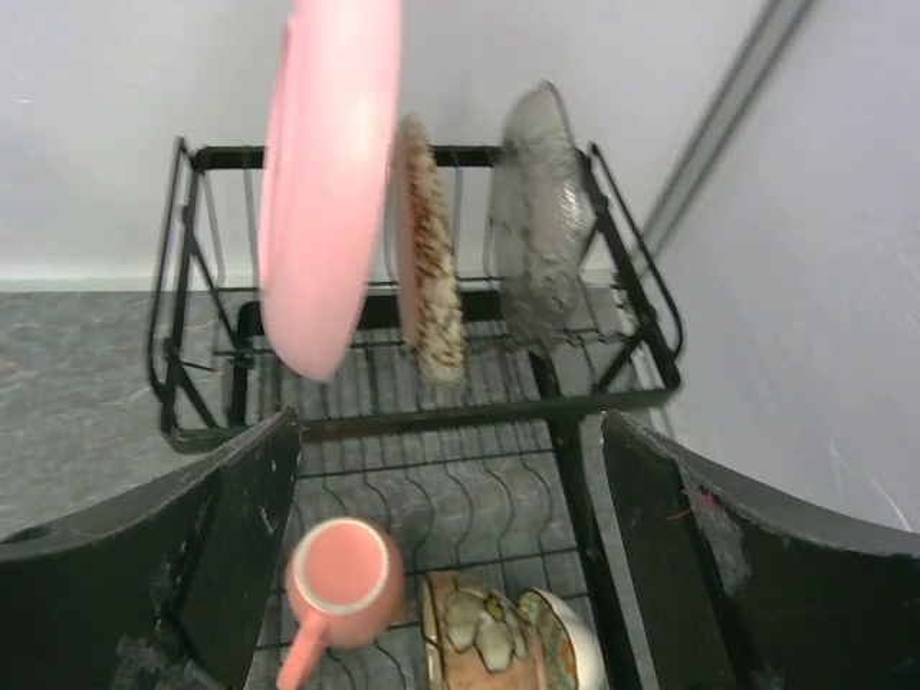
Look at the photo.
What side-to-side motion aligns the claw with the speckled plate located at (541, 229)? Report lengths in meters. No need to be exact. right 0.04 m
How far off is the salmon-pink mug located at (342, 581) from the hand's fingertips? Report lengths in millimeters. 239 mm
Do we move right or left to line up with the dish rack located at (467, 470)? right
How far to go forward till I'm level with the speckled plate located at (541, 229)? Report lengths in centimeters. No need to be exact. 14 cm
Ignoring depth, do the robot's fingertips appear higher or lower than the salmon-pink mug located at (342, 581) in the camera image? higher
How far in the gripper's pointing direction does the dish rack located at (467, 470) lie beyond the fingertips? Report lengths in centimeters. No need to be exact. 16 cm
